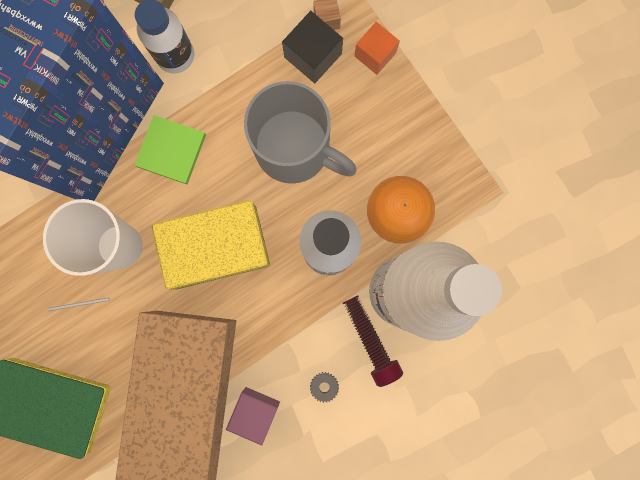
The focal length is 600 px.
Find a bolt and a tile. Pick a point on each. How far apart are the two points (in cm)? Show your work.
Bolt: pixel (373, 345), depth ≈ 62.0 cm
Tile: pixel (170, 149), depth ≈ 65.3 cm
Difference across the image ≈ 29.9 cm
Depth difference = 65.3 − 62.0 = 3.3 cm
Total distance = √(difference across the image² + depth difference²) = √(29.9² + 3.3²) = 30.1 cm
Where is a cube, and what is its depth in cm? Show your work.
Pixel: (253, 415)
Edges: (243, 437), (262, 394)
Apparent span = √((262 − 243)² + (437 − 394)²) = 47 px
Physical span ≈ 4.5 cm
Distance = focal length × physical span / apparent span = 600 × 4.5 / 47 = 57.4 cm
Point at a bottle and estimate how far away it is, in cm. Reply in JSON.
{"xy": [434, 291], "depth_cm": 39.5}
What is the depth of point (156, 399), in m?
0.575
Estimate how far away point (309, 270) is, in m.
0.650
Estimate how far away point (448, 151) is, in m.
0.662
